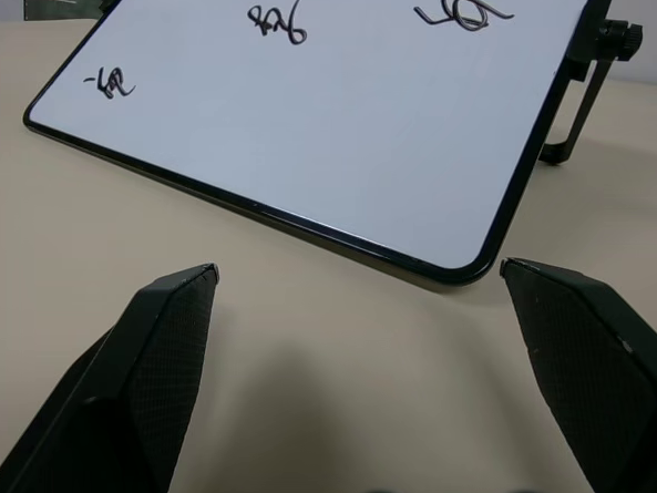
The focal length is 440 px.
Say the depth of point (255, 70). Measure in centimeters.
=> 19.2 cm
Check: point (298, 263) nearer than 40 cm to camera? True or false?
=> true
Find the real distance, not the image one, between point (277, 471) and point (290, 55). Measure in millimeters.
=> 161 mm
